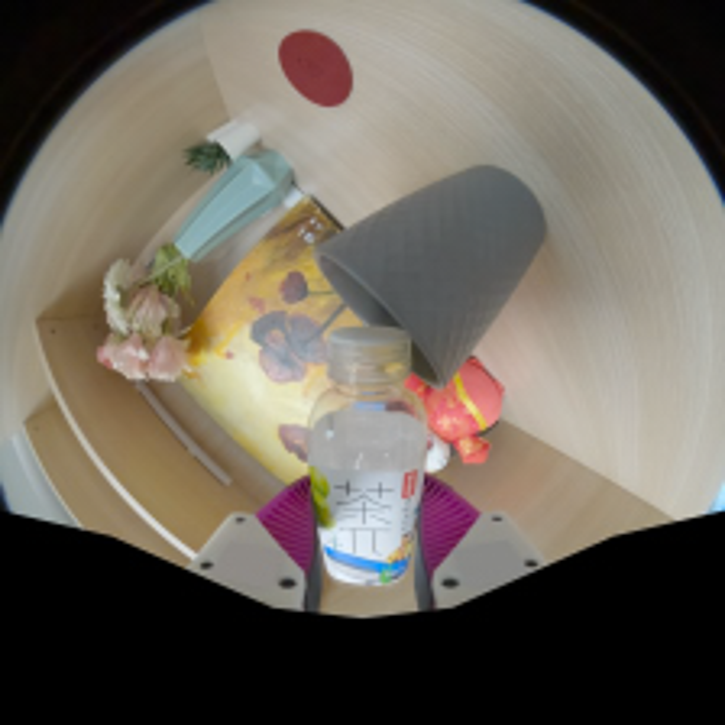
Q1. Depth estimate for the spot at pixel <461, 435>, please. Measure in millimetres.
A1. 375

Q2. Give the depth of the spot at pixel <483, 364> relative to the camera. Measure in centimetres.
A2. 37.1

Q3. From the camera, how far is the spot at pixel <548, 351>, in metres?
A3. 0.208

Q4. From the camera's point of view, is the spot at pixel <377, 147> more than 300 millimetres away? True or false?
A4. false

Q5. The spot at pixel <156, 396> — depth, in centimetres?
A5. 47.6

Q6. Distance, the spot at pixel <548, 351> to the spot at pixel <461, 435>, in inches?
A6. 8.0

